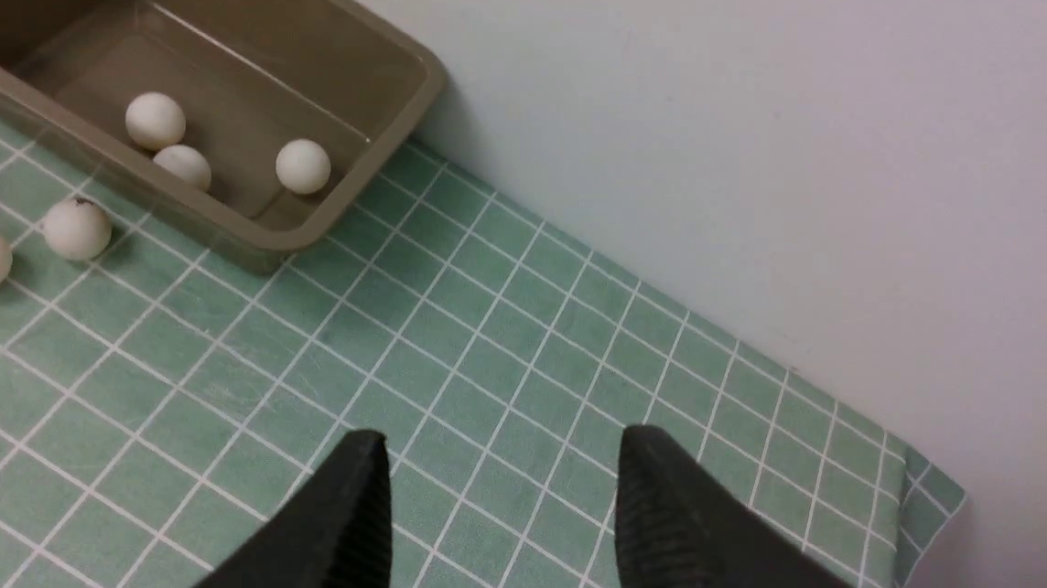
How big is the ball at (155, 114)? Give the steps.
True size ≈ 4.1 cm
Edges: (155, 92), (155, 149)
Size in the image = 149 - 92 = 57 px
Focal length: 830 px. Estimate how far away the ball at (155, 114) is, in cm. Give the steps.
Depth = focal length × true size / size in the image = 830 × 4.1 / 57 = 59.7 cm
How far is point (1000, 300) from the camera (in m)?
0.58
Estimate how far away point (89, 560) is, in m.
0.46
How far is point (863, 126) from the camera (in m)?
0.53
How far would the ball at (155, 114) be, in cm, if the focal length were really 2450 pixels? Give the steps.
Depth = focal length × true size / size in the image = 2450 × 4.1 / 57 = 176.2 cm
